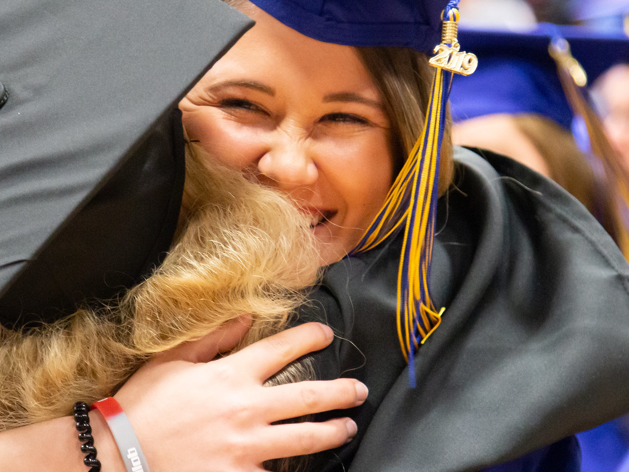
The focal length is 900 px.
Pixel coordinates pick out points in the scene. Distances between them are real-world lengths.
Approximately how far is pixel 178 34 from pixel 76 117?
138mm

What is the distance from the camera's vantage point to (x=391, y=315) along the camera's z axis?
1114mm

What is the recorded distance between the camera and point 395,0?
1.13 metres

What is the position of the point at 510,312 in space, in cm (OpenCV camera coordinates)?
(25, 10, 117)

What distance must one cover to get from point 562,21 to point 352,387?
2524mm

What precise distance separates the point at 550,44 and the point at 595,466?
3.21 ft

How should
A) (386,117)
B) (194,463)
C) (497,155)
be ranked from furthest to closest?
(497,155) → (386,117) → (194,463)

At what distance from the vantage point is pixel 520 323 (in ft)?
3.81

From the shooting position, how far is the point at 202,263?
1009mm

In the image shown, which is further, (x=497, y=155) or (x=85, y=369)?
(x=497, y=155)

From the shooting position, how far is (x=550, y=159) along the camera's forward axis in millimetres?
2027

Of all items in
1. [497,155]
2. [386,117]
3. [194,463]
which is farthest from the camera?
[497,155]

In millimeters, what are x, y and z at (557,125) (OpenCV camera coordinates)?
(564, -257, 2124)

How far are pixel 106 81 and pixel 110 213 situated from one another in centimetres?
14

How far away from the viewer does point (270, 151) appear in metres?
1.12

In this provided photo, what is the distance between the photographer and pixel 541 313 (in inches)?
45.7

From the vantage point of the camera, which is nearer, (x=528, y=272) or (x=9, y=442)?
(x=9, y=442)

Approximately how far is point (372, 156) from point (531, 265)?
0.84ft

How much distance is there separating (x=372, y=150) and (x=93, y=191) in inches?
16.5

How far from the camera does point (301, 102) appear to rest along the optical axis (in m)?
1.10

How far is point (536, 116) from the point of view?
207cm

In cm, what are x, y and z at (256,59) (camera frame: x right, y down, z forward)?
(-7, -22, 110)

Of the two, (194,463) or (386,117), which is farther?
(386,117)
